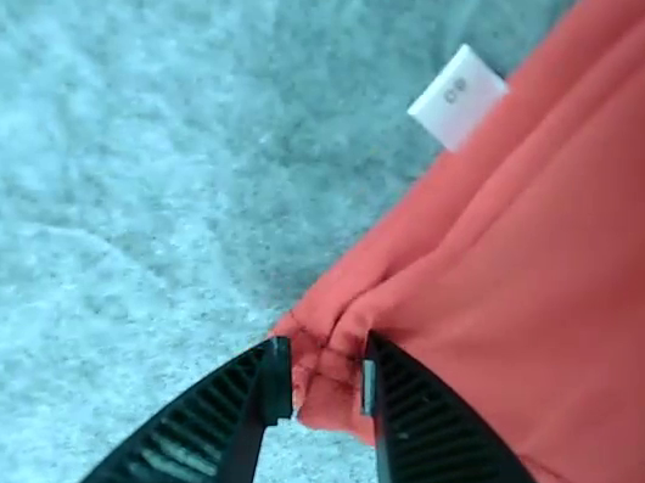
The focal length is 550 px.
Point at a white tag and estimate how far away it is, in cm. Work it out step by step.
Pixel: (456, 95)
Edge pixels: (435, 78), (482, 118)
Apparent span = sqrt((482 - 435)^2 + (118 - 78)^2) = 62 px
True span: about 1.3 cm
Depth = focal length * true span / apparent span = 550 * 1.3 / 62 = 11.5 cm
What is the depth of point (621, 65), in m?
0.101
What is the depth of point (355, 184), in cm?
11.6
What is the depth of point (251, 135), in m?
0.111
